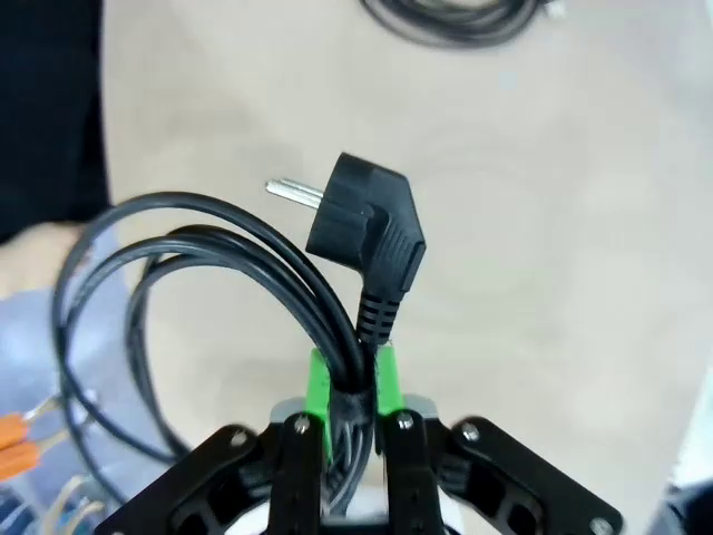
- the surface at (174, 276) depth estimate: 13.9 in
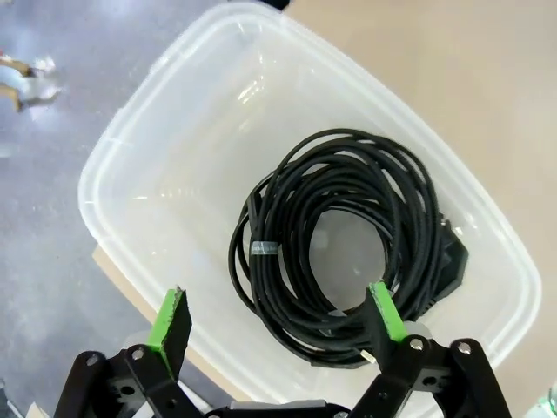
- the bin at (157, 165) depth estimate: 10.8 in
